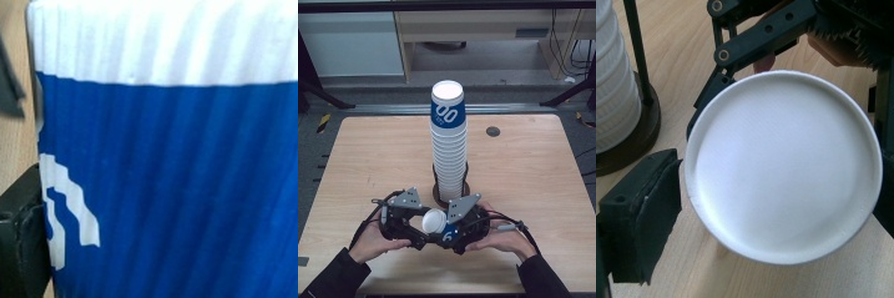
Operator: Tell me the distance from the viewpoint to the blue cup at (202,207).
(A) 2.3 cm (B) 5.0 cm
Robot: (B)
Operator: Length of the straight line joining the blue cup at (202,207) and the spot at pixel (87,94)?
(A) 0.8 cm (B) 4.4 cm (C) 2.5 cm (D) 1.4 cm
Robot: (C)
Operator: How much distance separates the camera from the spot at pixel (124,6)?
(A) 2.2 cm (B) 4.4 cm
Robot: (B)
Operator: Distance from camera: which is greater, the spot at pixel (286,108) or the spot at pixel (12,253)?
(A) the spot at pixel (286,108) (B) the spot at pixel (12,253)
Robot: (B)
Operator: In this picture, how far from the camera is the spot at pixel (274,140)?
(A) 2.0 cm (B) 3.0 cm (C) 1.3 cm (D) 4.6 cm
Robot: (D)
